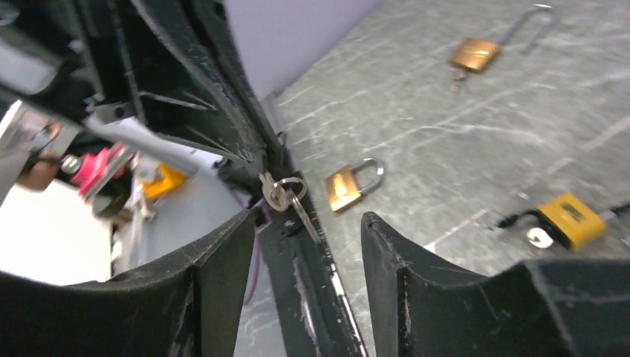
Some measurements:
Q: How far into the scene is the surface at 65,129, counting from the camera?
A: 78.1 centimeters
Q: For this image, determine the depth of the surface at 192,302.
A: 7.6 centimeters
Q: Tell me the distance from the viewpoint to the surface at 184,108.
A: 17.4 centimeters
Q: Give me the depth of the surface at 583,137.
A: 35.5 centimeters
